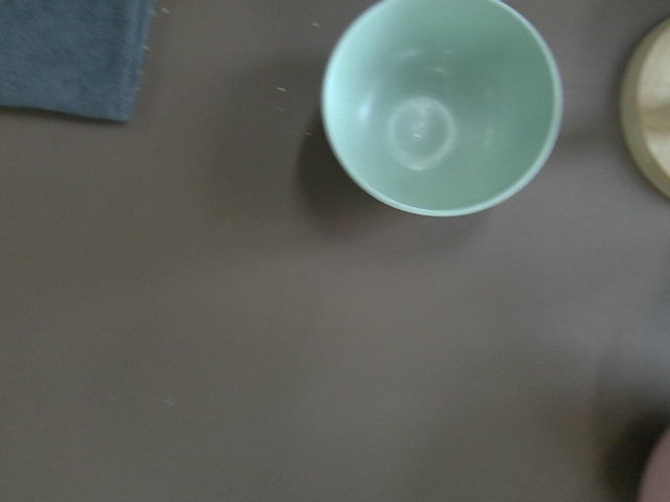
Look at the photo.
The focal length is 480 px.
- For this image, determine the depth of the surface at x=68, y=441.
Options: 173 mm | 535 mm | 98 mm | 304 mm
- 304 mm
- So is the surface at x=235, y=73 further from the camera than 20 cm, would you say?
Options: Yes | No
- Yes
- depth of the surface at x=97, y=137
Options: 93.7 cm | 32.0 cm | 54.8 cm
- 32.0 cm
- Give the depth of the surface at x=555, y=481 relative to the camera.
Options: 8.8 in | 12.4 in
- 12.4 in
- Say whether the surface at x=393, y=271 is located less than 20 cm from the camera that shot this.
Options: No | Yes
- No
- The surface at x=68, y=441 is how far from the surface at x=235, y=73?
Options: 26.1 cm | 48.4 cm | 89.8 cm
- 26.1 cm
